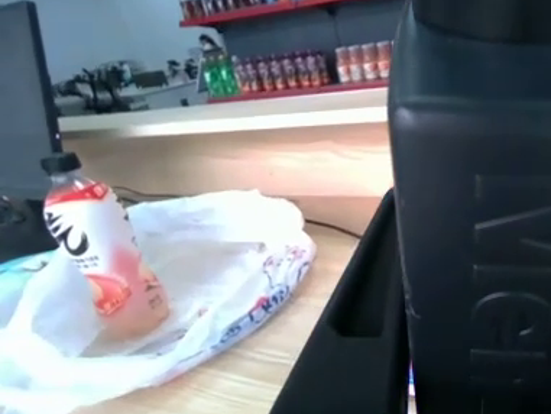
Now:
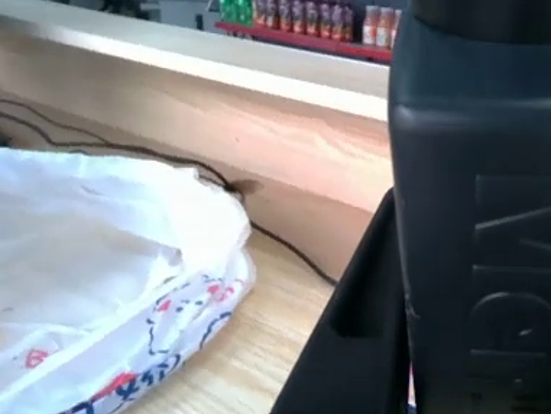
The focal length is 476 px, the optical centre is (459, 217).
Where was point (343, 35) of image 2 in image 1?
[321, 80]
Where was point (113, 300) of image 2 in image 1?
[231, 282]
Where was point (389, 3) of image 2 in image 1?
[354, 41]
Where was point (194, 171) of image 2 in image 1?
[259, 191]
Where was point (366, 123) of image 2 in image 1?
[363, 131]
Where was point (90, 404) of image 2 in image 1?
[249, 318]
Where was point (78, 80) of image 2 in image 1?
[140, 165]
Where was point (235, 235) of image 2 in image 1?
[297, 221]
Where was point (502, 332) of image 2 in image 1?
on the gripper
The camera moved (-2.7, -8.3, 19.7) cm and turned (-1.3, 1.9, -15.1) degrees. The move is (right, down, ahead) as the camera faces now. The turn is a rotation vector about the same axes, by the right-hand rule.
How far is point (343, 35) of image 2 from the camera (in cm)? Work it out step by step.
Same point in image 1: (321, 80)
Lens distortion: small
Corrected for the turn = (321, 80) rotated by (1.3, -1.9, 15.1) degrees = (346, 33)
Disparity in x = 346 − 343 = 3 px, too small to triangulate
Depth by eye ≈ 210.2 cm
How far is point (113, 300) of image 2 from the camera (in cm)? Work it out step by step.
Same point in image 1: (231, 282)
Lens distortion: small
Corrected for the turn = (231, 282) rotated by (1.3, -1.9, 15.1) degrees = (204, 208)
Disparity in y = 208 − 300 = -92 px
Pixels from centre = 208 − 217 = -9 px
Depth = (focal length × move down − pixels from centre × move ahead) ÷ disparity = (476 × (-8.3) − (-9) × 19.7) ÷ (-92) = (-3950.8 − (-177.3)) ÷ (-92) = -3773.5 ÷ (-92) = 41.0 cm
